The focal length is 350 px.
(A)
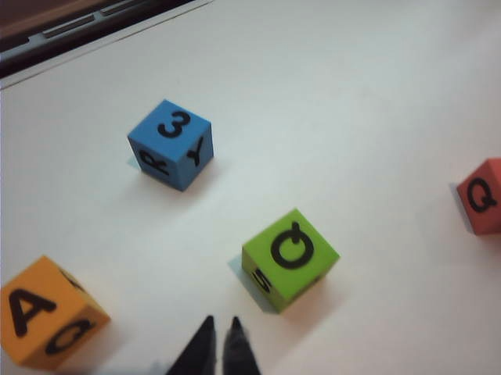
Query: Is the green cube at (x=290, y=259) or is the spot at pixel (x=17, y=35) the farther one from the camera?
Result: I think the spot at pixel (x=17, y=35).
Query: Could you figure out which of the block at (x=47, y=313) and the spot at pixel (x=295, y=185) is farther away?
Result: That would be the spot at pixel (x=295, y=185).
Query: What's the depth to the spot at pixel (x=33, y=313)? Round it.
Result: Close to 0.22 m.
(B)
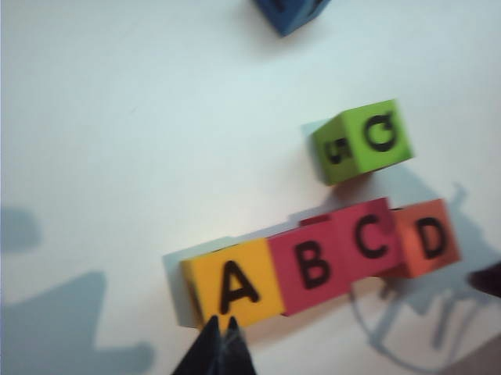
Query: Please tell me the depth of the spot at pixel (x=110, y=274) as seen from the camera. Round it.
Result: I'd estimate 0.24 m.
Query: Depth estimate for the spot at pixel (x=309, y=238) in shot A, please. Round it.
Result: The camera is 0.26 m from the spot at pixel (x=309, y=238) in shot A.
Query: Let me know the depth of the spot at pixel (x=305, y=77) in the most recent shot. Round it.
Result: The depth is 0.32 m.
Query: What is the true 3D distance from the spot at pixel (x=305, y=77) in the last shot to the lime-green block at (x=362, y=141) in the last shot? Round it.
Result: ~0.09 m
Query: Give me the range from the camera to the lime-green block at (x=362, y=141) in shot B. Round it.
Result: The camera is 0.27 m from the lime-green block at (x=362, y=141) in shot B.
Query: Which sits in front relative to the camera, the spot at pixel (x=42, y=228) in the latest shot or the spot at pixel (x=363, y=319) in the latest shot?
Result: Should be the spot at pixel (x=42, y=228) in the latest shot.
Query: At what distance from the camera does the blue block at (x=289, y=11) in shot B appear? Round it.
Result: It's 0.29 m away.
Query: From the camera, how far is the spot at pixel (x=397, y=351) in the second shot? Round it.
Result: Close to 0.30 m.
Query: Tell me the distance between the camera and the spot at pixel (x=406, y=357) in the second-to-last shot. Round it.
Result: Roughly 0.27 m from the viewpoint.
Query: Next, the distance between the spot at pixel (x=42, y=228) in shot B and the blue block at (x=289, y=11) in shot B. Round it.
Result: approx 0.25 m
